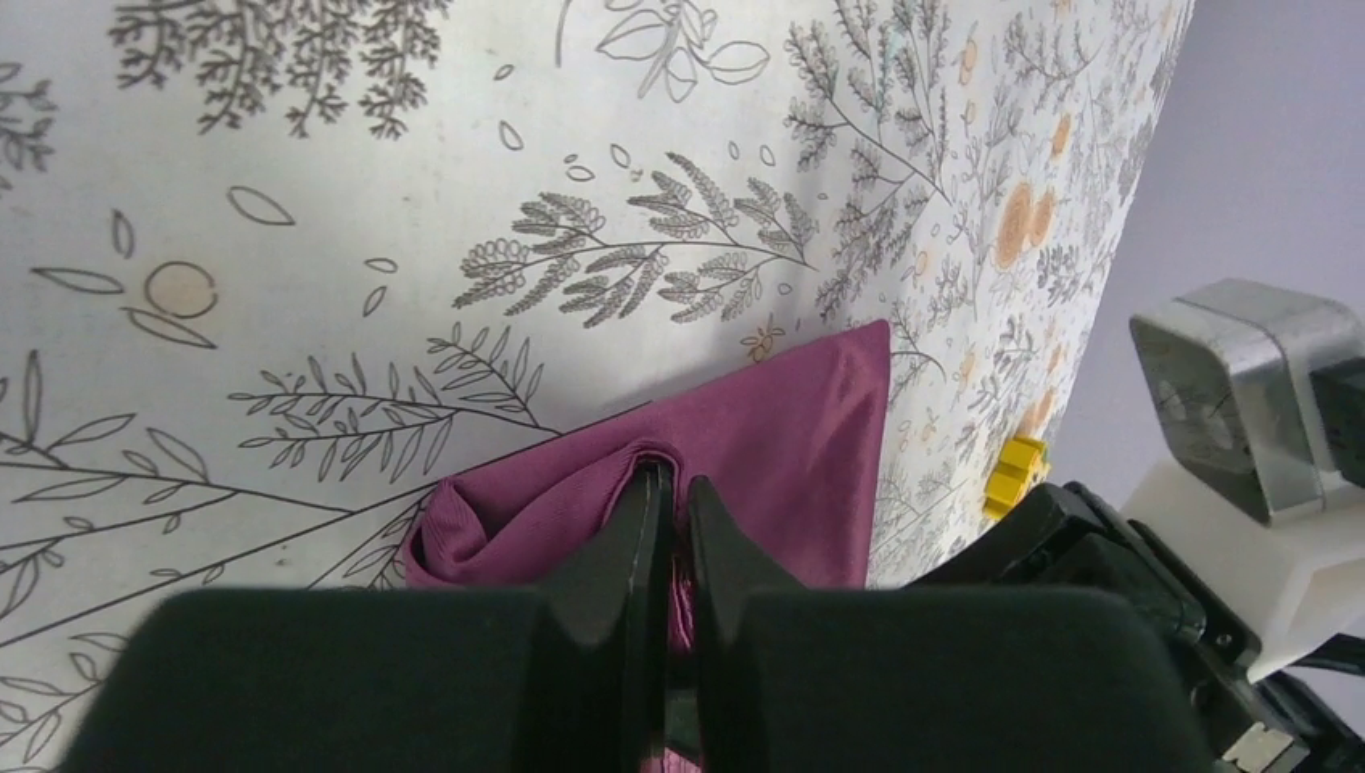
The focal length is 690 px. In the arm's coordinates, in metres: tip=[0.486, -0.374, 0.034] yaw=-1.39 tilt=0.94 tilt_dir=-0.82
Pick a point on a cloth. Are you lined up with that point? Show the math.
Cloth: pixel (775, 430)
Going straight down, the gripper lands at: (638, 463)
Gap right in the picture ≈ 0.050 m
Gap up in the picture ≈ -0.010 m (as if seen from straight overhead; perspective puts the point's pixel above the landing spot)
Picture right, in the arm's axes = (cos(yaw), sin(yaw)) = (cos(-1.39), sin(-1.39)) = (0.180, -0.984)
Picture up, in the arm's axes = (-sin(yaw), cos(yaw)) = (0.984, 0.180)
Move = gap right × picture right + gap up × picture up = 0.050 × (0.180, -0.984) + (-0.010) × (0.984, 0.180) = (-0.001, -0.051) m
Target = tip + move = (0.486, -0.374) + (-0.001, -0.051) = (0.485, -0.425) m
Length of the move = √((-0.001)² + (-0.051)²) = 0.051 m
Lined up (within 0.02 m)? 0.051 ≥ 0.02, so no
